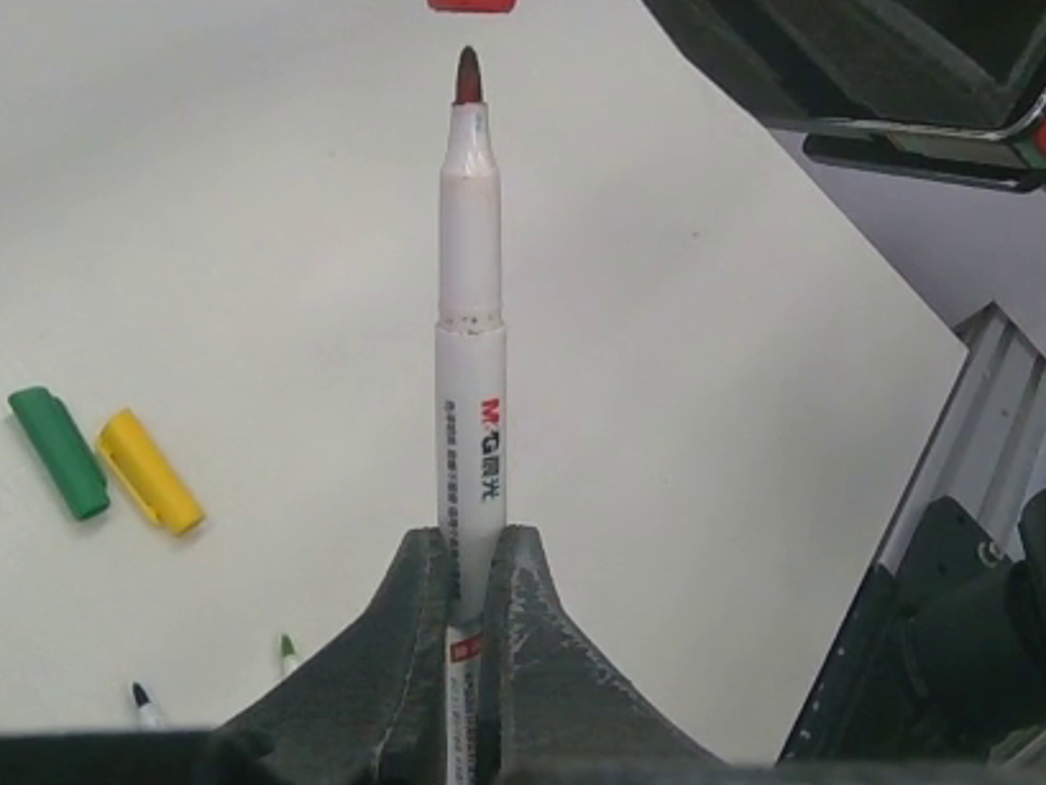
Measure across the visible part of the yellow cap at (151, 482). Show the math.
True size ≈ 4.0 cm
Edges: (108, 423), (186, 531)
Size in pixels = sqrt((186 - 108)^2 + (531 - 423)^2) = 133 px
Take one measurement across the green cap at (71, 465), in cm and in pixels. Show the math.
True size ≈ 4.2 cm
Edges: (28, 390), (98, 512)
Size in pixels = sqrt((98 - 28)^2 + (512 - 390)^2) = 141 px
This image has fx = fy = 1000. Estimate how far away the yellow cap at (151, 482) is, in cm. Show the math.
Distance from the camera = focal length * true size / size in pixels = 1000 * 4.0 / 133 = 30.1 cm
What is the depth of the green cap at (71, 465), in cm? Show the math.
Distance from the camera = focal length * true size / size in pixels = 1000 * 4.2 / 141 = 29.8 cm
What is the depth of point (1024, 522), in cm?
38.6
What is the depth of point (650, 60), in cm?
58.7
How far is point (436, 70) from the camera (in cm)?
47.4
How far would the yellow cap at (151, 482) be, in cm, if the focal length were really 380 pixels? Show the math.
Distance from the camera = focal length * true size / size in pixels = 380 * 4.0 / 133 = 11.4 cm
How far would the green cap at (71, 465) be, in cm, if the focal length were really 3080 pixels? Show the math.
Distance from the camera = focal length * true size / size in pixels = 3080 * 4.2 / 141 = 91.7 cm
